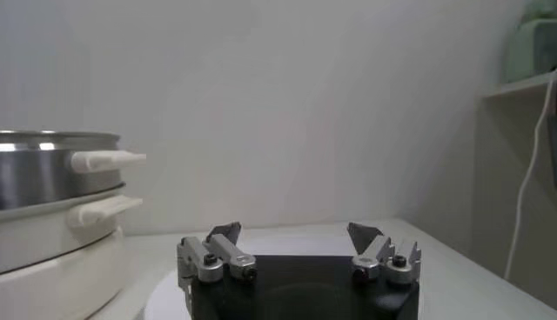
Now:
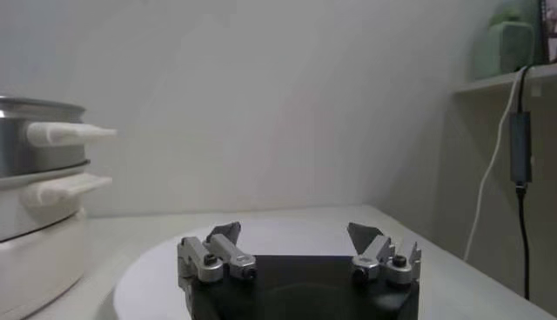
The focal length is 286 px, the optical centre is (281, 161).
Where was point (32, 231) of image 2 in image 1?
[75, 250]
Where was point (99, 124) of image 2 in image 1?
[135, 148]
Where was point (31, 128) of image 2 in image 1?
[74, 157]
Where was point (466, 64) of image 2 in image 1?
[496, 67]
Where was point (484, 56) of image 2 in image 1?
[515, 57]
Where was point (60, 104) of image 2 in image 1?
[98, 134]
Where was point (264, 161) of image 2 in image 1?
[289, 176]
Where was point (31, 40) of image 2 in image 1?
[78, 77]
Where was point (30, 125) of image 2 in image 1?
[73, 155]
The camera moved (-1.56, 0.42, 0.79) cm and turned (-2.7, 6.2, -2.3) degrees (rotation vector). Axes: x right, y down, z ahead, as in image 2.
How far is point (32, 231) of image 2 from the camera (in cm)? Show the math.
In image 1: (75, 250)
Lens distortion: small
Corrected for the turn = (75, 250) rotated by (2.7, -6.2, 2.3) degrees = (24, 233)
Shift in x = 24 − 32 = -8 px, too small to triangulate
Depth by eye ≈ 28.3 cm
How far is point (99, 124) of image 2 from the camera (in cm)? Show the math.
In image 1: (135, 148)
Lens distortion: small
Corrected for the turn = (135, 148) rotated by (2.7, -6.2, 2.3) degrees = (94, 126)
Shift in x = 94 − 99 = -5 px, too small to triangulate
Depth by eye ≈ 61.3 cm
